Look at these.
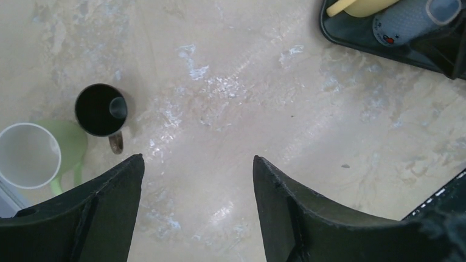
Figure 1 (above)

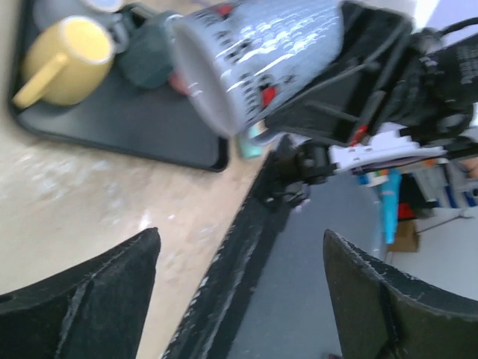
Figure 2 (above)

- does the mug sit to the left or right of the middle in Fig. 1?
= left
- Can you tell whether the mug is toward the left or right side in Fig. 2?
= left
